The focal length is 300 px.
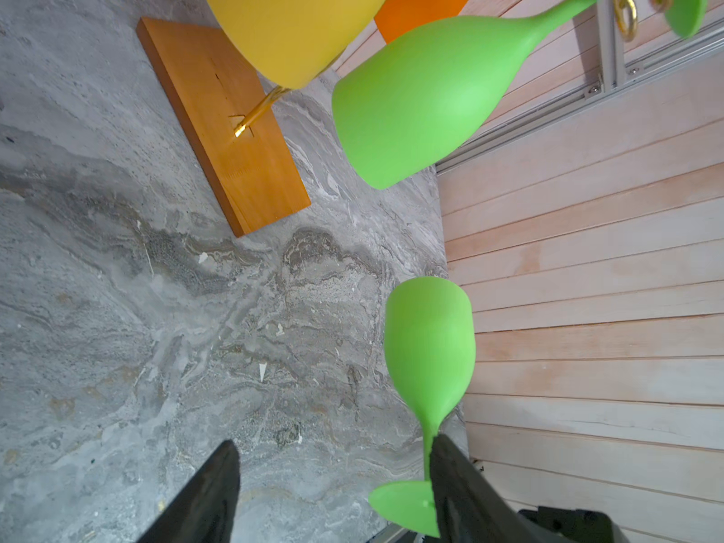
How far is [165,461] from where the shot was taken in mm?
239

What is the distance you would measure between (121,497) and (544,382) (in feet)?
2.439

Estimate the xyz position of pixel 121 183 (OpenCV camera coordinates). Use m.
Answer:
(-0.212, -0.072, 0.251)

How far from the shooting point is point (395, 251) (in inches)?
23.25

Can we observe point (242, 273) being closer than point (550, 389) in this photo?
Yes

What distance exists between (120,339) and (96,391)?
3.9 centimetres

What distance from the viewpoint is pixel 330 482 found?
0.369 metres

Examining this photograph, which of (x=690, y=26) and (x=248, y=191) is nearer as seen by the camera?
(x=690, y=26)

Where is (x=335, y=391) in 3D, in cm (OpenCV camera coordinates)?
(-3.7, 15.1, 40.3)

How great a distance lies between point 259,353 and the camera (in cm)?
32.6

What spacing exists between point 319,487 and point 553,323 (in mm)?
584

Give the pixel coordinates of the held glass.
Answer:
(428, 347)

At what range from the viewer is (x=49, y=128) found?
0.716 feet

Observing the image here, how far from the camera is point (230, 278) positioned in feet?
1.030

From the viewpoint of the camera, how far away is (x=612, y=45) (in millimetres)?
565

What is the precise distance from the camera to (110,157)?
24.8 centimetres

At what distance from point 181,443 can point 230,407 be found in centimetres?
5.0

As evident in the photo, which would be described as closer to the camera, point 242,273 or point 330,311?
point 242,273
